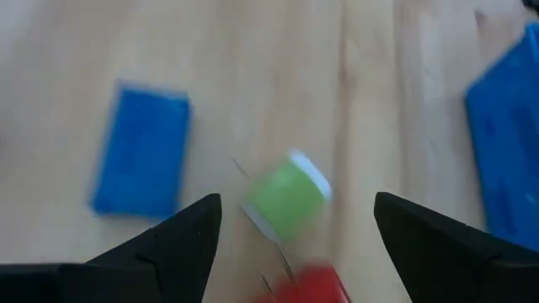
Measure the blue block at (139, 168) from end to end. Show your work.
True size ≈ 6.1 cm
Opposite edges: (133, 213), (150, 89)
Size in pixels = √((150 − 133)² + (213 − 89)²) = 125 px
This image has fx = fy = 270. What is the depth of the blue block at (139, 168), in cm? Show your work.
Distance = focal length × true size ÷ size in pixels = 270 × 6.1 ÷ 125 = 13.2 cm
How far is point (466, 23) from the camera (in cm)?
25.5
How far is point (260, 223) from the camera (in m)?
0.130
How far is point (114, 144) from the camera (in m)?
0.123
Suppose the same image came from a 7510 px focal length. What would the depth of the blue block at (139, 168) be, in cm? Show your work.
Distance = focal length × true size ÷ size in pixels = 7510 × 6.1 ÷ 125 = 366.5 cm
